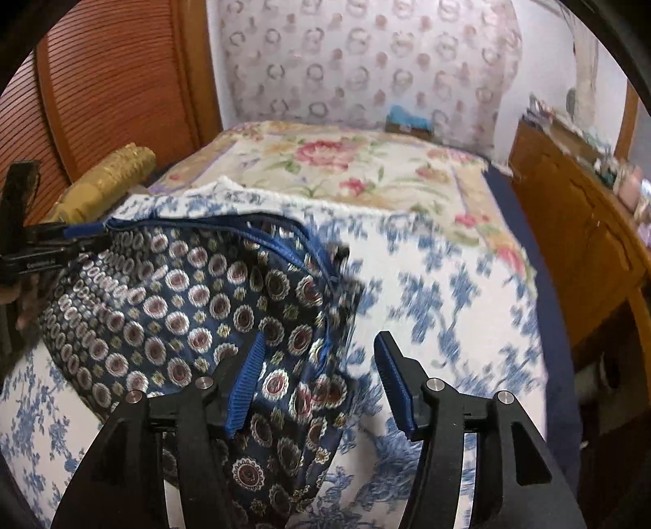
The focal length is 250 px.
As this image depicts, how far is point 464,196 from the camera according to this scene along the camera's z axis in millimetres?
750

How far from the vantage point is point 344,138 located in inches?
42.11

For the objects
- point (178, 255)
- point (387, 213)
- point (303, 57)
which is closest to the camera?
point (178, 255)

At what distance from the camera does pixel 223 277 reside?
0.499ft

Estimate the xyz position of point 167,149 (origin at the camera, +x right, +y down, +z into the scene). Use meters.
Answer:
(-0.710, -0.560, 0.914)

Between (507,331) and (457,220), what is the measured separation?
0.603m

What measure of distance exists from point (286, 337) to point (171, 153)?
1.221 metres

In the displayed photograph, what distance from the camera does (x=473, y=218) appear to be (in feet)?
2.177

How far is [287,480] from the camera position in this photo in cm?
8.5

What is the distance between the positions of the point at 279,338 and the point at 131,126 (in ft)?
3.622

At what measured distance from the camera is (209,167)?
0.864 meters

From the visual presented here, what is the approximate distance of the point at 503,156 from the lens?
142.2cm

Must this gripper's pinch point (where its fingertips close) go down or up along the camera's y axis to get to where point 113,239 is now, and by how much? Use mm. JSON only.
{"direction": "up", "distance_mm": 67}

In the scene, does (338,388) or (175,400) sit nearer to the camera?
(175,400)

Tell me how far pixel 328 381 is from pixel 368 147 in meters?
1.095

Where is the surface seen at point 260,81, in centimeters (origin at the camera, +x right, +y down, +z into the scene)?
(-46.8, -150.9, 154.6)

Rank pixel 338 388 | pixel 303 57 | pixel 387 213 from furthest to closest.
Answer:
pixel 303 57
pixel 387 213
pixel 338 388

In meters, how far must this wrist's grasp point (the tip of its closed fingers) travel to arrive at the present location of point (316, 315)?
0.014

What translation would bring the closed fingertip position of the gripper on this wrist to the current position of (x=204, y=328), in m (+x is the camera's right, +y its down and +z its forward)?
(-0.071, -0.001, 0.010)

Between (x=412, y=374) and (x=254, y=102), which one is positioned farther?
(x=254, y=102)

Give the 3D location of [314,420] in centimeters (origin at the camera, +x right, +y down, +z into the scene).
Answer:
(-0.2, 6.9, 10.0)

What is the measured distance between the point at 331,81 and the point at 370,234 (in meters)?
1.835

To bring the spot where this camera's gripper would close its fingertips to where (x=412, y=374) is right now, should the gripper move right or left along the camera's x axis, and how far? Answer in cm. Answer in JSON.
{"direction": "right", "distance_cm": 3.3}

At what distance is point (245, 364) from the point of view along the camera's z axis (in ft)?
0.279

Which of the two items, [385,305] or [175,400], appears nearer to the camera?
[175,400]

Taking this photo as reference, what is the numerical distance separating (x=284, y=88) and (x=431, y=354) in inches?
81.73

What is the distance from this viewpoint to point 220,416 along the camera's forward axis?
0.060m
